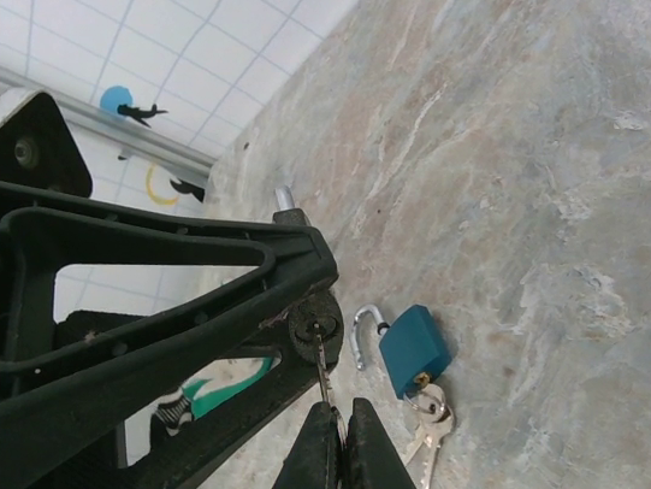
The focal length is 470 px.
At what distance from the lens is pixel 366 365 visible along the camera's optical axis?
285mm

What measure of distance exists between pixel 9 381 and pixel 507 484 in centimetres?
18.5

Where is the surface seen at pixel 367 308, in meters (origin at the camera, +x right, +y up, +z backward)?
(0.026, -0.040, -0.291)

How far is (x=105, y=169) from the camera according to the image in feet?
2.423

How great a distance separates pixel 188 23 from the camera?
576mm

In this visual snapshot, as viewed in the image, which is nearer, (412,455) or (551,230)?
(551,230)

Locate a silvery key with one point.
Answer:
(324, 373)

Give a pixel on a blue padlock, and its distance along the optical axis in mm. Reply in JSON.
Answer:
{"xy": [413, 346], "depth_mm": 237}

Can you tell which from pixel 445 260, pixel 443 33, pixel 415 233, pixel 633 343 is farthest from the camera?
pixel 443 33

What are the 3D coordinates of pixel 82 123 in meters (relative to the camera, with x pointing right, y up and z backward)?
(-0.366, 0.182, -0.715)

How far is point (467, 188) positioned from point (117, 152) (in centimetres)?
65.4

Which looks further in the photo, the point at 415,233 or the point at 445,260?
the point at 415,233

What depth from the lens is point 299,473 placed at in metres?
0.065

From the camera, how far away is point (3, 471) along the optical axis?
0.069 m

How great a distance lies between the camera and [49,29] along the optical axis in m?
0.603

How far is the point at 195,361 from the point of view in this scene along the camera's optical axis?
0.087 m

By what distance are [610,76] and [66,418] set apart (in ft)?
0.780

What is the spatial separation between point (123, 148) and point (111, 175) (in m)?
0.050

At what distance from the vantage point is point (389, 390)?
0.262 m
